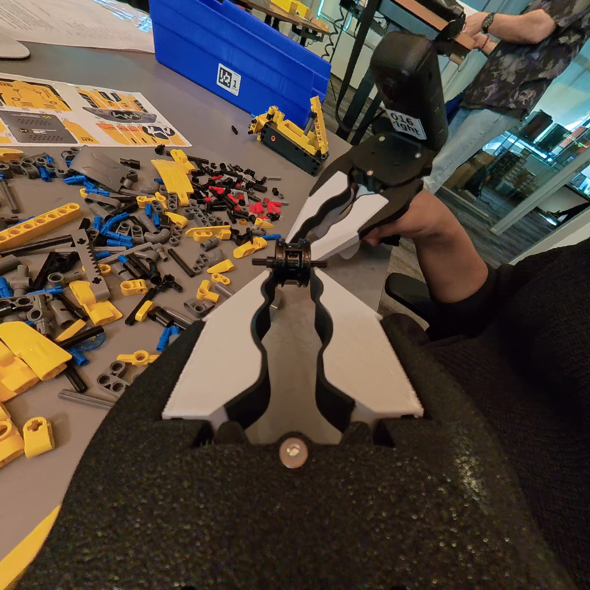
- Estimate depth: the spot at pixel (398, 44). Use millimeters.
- The depth is 168 millimeters.
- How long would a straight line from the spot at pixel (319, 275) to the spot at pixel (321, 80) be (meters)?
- Around 0.630 meters.
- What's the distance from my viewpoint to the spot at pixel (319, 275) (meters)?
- Approximately 0.124 meters.
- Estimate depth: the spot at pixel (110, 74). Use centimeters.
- Around 34.3 centimeters.
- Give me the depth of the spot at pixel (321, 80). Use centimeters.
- Roughly 54.7 centimeters.
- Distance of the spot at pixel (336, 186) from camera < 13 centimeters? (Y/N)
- N
